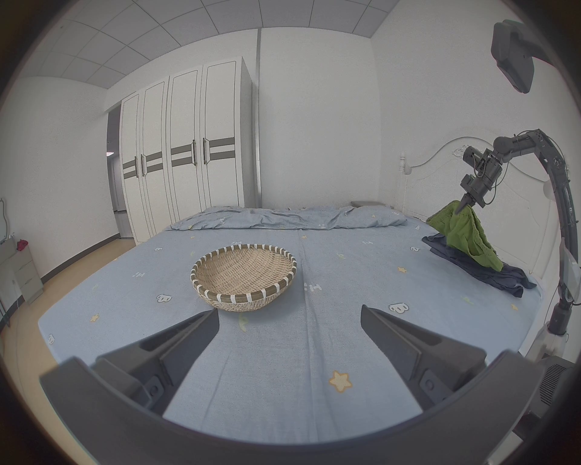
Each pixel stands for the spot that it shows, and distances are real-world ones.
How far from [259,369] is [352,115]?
228.3cm

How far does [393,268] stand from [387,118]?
6.218ft

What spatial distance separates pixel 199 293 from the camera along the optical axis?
0.912 ft

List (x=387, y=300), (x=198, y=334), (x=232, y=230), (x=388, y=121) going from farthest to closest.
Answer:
(x=388, y=121), (x=232, y=230), (x=387, y=300), (x=198, y=334)

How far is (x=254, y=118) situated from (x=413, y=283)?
203.0 centimetres

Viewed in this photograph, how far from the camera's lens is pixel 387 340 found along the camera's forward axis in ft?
0.206

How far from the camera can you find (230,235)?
804 mm

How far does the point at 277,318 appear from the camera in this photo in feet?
1.018

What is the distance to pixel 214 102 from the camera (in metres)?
1.072

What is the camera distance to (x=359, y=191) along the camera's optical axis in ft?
6.135

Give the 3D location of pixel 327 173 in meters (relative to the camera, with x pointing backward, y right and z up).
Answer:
(-1.799, 0.457, 0.720)

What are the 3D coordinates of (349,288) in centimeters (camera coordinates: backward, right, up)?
(-39.9, 16.5, -15.2)

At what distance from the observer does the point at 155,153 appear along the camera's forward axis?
117.7 centimetres

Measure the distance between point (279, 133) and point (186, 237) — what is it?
152.6cm

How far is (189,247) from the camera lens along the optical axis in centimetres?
66.2

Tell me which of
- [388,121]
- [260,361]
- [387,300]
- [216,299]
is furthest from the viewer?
[388,121]

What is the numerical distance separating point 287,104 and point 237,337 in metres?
2.120

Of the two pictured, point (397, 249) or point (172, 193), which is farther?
point (172, 193)

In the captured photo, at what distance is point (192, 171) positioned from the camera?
1271 mm

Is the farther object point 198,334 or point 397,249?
point 397,249

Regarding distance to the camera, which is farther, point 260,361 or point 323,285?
point 323,285

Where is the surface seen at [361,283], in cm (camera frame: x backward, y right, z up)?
(-41.6, 20.7, -14.6)

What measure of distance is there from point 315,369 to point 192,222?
1076 millimetres
